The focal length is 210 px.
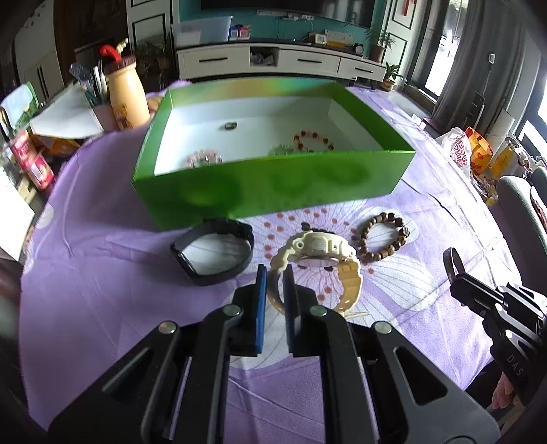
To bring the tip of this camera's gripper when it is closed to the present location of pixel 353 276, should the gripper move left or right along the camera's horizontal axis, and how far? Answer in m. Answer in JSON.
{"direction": "right", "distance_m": 0.056}

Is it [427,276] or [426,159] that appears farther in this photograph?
[426,159]

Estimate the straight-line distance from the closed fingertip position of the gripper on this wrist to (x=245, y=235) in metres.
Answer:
0.065

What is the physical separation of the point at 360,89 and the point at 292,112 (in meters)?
0.353

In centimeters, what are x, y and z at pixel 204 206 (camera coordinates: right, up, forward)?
(-5.9, 0.8, 17.6)

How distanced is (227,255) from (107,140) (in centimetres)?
34.2

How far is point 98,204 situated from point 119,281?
120mm

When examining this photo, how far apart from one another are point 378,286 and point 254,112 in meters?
0.307

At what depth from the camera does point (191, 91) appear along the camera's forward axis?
25.5 centimetres

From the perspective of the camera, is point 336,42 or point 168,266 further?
point 336,42

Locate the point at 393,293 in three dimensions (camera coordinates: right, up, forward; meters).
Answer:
(0.117, -0.075, 0.171)

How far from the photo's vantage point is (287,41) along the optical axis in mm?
1392

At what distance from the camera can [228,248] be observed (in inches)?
7.34

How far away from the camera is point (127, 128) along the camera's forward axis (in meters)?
0.302

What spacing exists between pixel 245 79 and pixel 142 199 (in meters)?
0.234

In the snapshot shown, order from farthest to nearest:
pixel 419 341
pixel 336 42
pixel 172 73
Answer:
pixel 336 42 → pixel 172 73 → pixel 419 341

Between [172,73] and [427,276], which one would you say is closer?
[427,276]

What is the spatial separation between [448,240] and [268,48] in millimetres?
1937

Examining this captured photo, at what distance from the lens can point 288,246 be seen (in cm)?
12.6

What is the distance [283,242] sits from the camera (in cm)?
19.5

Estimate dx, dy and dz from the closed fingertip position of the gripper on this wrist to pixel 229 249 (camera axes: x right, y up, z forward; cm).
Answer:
(-3.9, 0.5, 5.6)

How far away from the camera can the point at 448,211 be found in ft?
0.794

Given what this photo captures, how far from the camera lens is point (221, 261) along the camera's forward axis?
6.99 inches

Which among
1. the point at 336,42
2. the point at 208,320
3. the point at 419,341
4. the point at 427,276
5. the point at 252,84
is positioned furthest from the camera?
the point at 336,42

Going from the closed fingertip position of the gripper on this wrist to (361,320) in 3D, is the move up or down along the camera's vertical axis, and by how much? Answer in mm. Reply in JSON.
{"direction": "down", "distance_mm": 56}

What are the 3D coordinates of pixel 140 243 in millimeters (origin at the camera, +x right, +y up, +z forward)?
(-132, -27, 178)

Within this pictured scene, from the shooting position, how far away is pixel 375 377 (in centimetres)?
5.0
